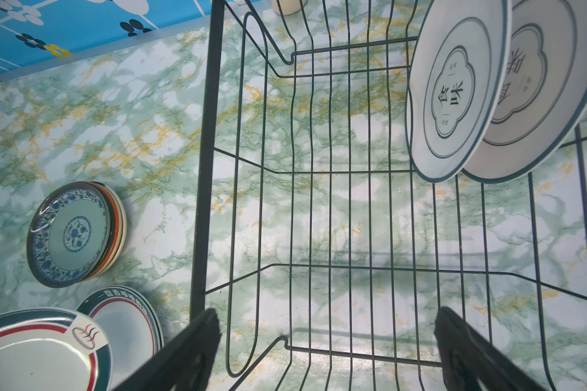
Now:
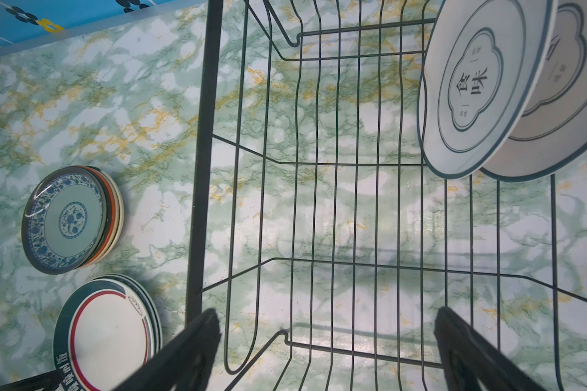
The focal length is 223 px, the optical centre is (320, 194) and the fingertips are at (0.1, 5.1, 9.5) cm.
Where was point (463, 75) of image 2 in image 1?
[443, 87]
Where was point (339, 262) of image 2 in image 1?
[335, 266]
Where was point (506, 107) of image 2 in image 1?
[479, 114]
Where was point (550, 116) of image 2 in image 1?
[522, 122]
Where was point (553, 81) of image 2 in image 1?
[521, 92]
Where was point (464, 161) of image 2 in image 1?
[447, 164]
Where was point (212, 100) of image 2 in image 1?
[213, 115]
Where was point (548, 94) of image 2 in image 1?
[519, 103]
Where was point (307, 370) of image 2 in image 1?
[306, 374]
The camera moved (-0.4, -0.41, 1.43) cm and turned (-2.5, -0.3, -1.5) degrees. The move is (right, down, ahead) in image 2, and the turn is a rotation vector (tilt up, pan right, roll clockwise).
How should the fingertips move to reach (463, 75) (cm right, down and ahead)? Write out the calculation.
Match in image 1: (443, 87)
Lens distortion: small
Without the rotation = (443, 87) rotated by (2.5, 0.3, 1.5) degrees = (450, 78)
Shift in x = 450 - 463 = -13 px
Pixels from centre = 450 - 320 = 130 px
Depth = (focal length · move right - pixels from centre · move ahead) / shift = (223 · (-0.4) - 130 · 1.43) / (-13) = (-89.2 - 185.9) / (-13) = -275.1 / (-13) = 21.2 cm
Right of the camera ≈ 13.6 cm
Down from the camera ≈ -10.6 cm
From the fingertips = (right, down, depth) - fingertips = (13.6, -10.6, 21.2) - (0.1, 5.1, 9.5) = (13.5, -15.7, 11.7) cm
Would closing now pinch that exact spot? no
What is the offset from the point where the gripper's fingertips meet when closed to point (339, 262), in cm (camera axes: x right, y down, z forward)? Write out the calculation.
Match in image 1: (335, 266)
Lens distortion: small
Without the rotation = (335, 266) rotated by (2.5, 0.3, 1.5) degrees = (334, 256)
Shift in y = 256 - 262 = -6 px, too small to triangulate
Depth ≈ 27.6 cm
Right of the camera ≈ 2.3 cm
Down from the camera ≈ 7.8 cm
From the fingertips = (right, down, depth) - fingertips = (2.3, 7.8, 27.6) - (0.1, 5.1, 9.5) = (2.2, 2.7, 18.1) cm
Would closing now pinch that exact spot? no
